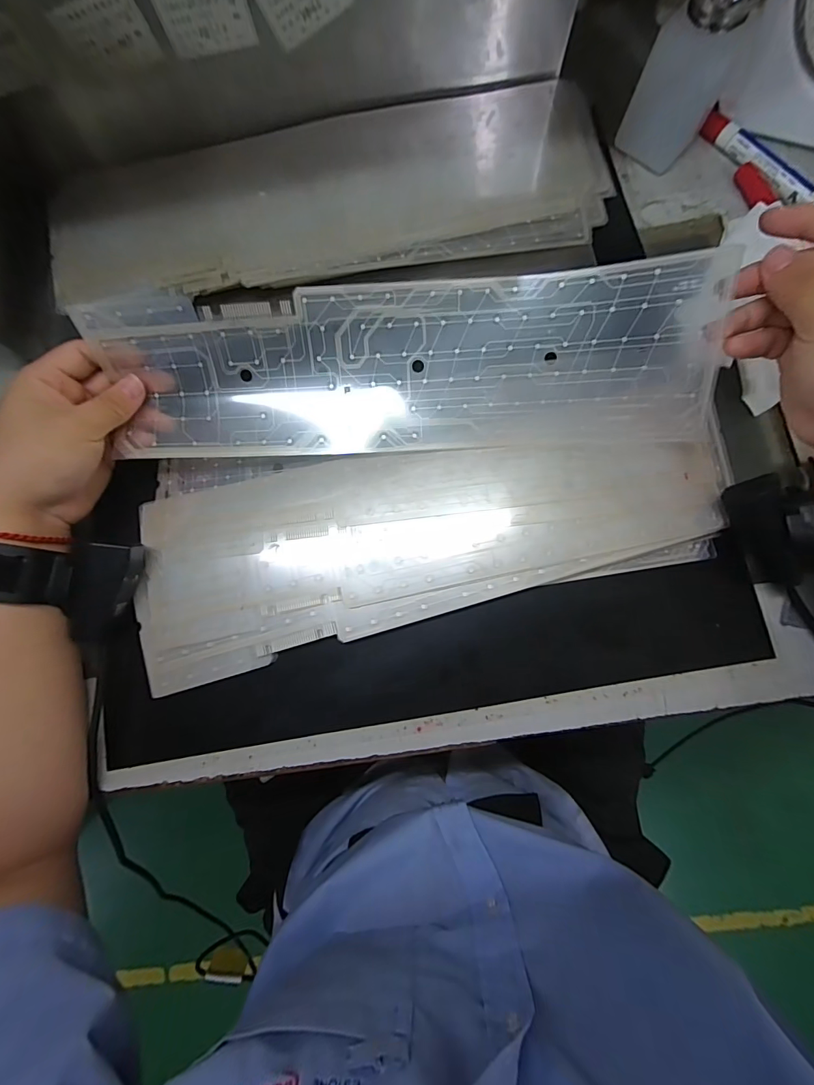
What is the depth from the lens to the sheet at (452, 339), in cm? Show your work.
Opposite edges: (87, 330), (738, 268)
Actual size across the view ~ 45.3 cm
Size in pixels = sqrt((738 - 87)**2 + (330 - 268)**2) = 654 px
Focal length ~ 420 px
Distance from the camera = focal length * actual size / size in pixels = 420 * 45.3 / 654 = 29.1 cm
